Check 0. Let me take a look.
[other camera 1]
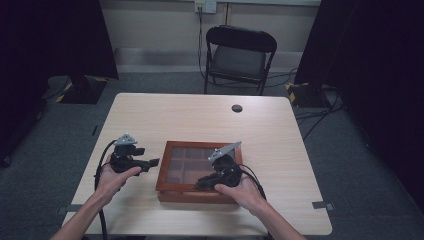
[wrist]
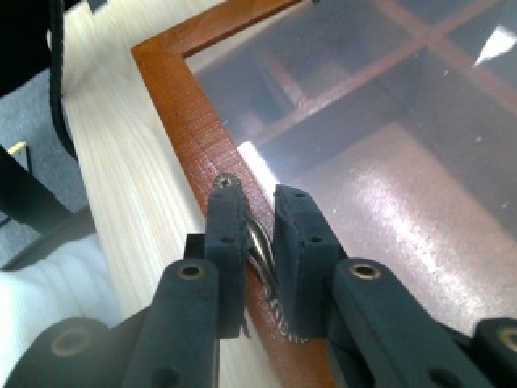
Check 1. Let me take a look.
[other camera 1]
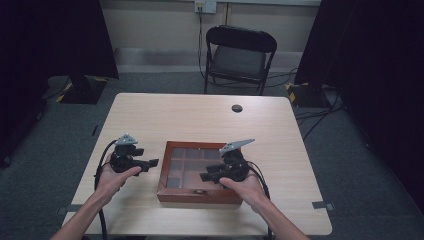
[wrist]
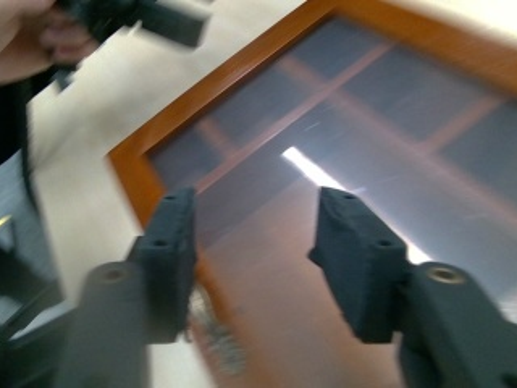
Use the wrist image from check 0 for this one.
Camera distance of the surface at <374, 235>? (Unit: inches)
6.2 in
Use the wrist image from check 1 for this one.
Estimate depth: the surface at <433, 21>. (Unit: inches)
10.5 in
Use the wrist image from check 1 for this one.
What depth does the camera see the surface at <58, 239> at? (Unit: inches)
11.1 in
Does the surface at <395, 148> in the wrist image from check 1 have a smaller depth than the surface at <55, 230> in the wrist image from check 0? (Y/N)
Y
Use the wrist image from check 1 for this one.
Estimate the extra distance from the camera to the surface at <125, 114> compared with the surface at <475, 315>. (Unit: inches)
11.0 in
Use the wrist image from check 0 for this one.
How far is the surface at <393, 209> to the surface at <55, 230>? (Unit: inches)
16.6 in
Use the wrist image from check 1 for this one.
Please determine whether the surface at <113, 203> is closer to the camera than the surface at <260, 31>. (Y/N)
Y
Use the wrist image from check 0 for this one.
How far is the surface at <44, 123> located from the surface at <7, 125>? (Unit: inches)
10.3 in
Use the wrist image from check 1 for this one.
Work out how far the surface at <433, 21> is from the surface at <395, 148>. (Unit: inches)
4.4 in
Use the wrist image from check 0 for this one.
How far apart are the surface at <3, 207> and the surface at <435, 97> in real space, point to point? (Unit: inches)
19.5 in
